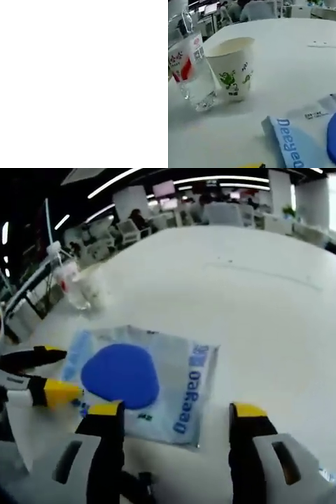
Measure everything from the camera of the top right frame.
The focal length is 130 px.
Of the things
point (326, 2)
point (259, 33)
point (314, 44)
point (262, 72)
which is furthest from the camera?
point (326, 2)

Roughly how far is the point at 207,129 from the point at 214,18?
3.69m

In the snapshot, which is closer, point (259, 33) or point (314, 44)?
point (314, 44)

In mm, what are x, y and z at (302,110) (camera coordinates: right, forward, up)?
(63, 150, -33)

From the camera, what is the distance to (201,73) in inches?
7.04

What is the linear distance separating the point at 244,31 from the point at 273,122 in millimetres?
560

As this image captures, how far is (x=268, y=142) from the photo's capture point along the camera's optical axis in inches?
5.49

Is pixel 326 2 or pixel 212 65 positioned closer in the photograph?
pixel 212 65

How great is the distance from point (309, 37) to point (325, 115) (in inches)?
14.38

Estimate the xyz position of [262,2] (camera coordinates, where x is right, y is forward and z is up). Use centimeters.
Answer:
(0.7, 174.4, 122.9)

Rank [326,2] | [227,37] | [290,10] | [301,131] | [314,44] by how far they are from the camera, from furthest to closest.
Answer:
[326,2]
[290,10]
[227,37]
[314,44]
[301,131]

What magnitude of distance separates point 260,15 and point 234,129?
2.02 m

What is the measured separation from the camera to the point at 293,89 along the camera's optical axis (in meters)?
0.20

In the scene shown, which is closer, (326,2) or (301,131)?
(301,131)

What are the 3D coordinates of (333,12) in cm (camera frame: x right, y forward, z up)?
(174.8, 248.9, 194.5)

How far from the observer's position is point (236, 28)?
0.72 m

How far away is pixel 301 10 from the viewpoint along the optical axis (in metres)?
2.55

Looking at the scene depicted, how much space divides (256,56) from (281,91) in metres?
0.16

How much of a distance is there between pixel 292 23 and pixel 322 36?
267mm

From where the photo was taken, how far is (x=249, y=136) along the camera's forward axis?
0.501ft

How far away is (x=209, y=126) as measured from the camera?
0.597ft

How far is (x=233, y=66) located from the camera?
0.555ft

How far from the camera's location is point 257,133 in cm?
15.3
